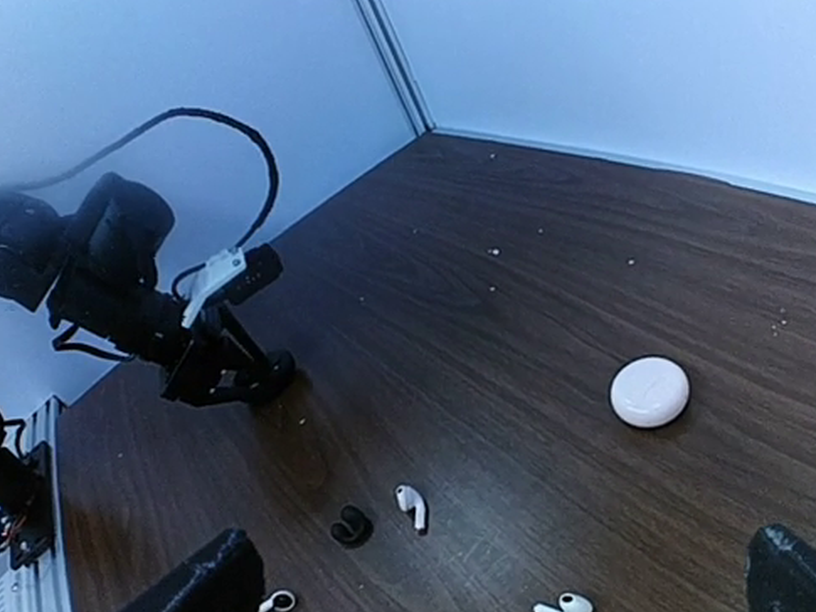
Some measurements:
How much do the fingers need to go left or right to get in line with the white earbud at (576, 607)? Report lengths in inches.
Estimate: 1.5 inches right.
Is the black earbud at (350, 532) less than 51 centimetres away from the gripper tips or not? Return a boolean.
True
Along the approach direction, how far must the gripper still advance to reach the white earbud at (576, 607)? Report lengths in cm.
Approximately 10.1 centimetres.
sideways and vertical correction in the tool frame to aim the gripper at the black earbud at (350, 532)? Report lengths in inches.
Move the gripper 3.9 inches left and 8.3 inches down.
